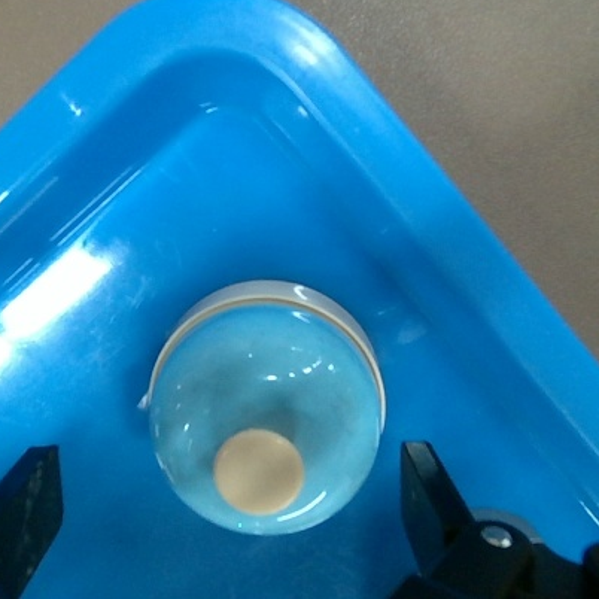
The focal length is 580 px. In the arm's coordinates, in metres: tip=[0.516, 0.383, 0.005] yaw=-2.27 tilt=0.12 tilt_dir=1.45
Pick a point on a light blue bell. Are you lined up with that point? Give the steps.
Light blue bell: at (265, 423)
Where the gripper would land: (230, 453)
Error right in the image ≈ 0.013 m
Error up in the image ≈ 0.025 m
Image right, in the arm's axes = (cos(yaw), sin(yaw)) = (cos(-2.27), sin(-2.27)) = (-0.644, -0.765)
Image up, in the arm's axes = (-sin(yaw), cos(yaw)) = (0.765, -0.644)
Move = error right * image right + error up * image up = 0.013 * (-0.644, -0.765) + 0.025 * (0.765, -0.644) = (0.011, -0.026) m
New position = tip + move = (0.516, 0.383) + (0.011, -0.026) = (0.527, 0.357) m
Length of the move = sqrt(0.011^2 + (-0.026)^2) = 0.028 m
Lined up (within 0.02 m)? 0.028 >= 0.02, so no
